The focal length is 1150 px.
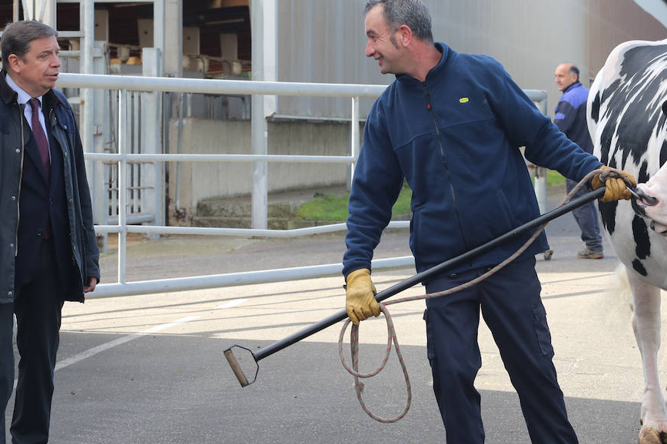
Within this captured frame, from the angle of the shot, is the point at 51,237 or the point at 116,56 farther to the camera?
the point at 116,56

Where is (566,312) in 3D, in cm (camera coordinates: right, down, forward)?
(192, 74, 941)

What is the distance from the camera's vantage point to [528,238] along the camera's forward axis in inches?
171

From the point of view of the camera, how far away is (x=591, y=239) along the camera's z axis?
12877mm

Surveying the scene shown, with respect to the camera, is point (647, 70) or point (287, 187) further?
point (287, 187)

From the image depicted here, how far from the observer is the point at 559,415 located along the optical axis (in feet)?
14.1

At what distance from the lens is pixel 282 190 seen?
2344 centimetres

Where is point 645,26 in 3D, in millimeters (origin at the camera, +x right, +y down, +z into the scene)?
(16799, -10545, 61252)

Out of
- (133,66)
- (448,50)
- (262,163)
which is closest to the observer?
(448,50)

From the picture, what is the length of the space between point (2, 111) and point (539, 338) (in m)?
2.45

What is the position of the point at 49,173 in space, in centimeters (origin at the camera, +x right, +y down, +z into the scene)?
(-124, -21, 510)

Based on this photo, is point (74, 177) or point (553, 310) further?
point (553, 310)

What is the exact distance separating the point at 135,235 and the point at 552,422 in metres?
13.0

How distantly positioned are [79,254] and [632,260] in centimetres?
270

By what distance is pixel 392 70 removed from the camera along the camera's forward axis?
14.2 feet

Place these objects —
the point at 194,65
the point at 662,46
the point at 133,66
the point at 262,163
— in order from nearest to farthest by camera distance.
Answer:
the point at 662,46, the point at 262,163, the point at 133,66, the point at 194,65

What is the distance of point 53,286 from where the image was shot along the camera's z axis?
200 inches

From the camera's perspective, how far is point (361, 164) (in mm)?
4601

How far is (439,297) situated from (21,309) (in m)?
1.92

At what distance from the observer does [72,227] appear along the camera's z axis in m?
5.07

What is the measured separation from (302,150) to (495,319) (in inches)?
785

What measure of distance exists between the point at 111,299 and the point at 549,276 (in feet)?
14.3

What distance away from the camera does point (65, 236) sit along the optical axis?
5.10 meters
